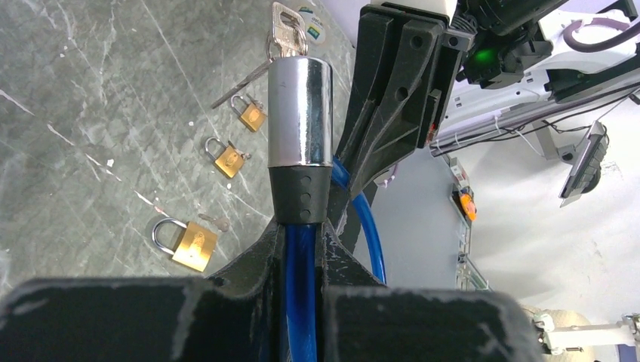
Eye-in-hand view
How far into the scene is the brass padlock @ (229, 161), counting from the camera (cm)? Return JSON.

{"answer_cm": 44.0}

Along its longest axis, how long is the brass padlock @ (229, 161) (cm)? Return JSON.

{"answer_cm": 5.8}

